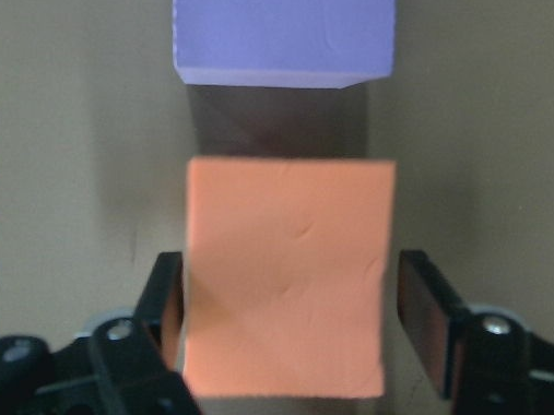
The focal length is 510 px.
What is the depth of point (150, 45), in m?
0.199
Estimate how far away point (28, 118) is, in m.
0.198
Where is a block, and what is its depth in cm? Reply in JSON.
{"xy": [289, 235], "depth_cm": 14.4}
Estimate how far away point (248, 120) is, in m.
0.204
